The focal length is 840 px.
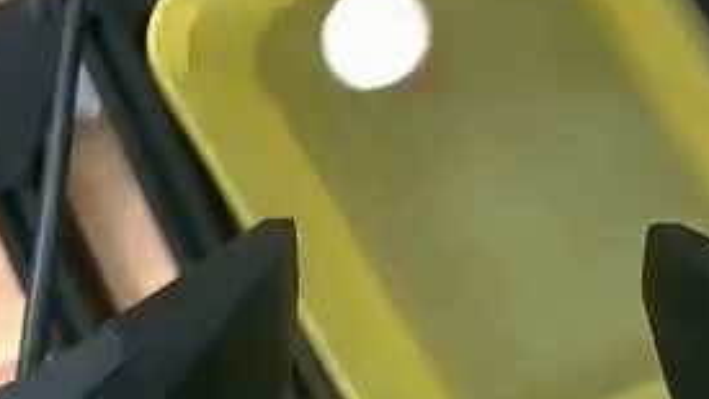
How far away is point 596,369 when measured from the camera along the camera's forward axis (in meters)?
0.303

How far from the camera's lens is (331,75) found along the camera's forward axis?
0.306 metres

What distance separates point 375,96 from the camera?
0.306 metres

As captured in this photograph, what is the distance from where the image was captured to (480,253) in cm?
30.7

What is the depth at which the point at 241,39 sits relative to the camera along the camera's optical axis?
0.299 metres

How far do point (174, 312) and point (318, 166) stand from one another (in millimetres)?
233

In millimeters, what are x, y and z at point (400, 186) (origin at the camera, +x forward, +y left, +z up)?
(309, -18, 5)

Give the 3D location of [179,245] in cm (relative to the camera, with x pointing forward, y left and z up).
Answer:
(30.6, 6.2, -1.6)

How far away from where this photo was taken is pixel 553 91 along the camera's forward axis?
0.293 meters

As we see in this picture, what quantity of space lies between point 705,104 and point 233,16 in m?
0.154

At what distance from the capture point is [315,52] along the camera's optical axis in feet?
1.001

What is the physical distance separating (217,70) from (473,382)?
5.69 inches

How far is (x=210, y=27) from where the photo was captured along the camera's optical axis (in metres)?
0.271

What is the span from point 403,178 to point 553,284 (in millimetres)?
66

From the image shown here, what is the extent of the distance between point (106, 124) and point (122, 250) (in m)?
0.054

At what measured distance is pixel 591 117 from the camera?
0.959 ft

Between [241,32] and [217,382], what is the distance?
0.233 metres

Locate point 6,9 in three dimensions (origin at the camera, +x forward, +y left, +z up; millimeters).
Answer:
(304, 126, 70)
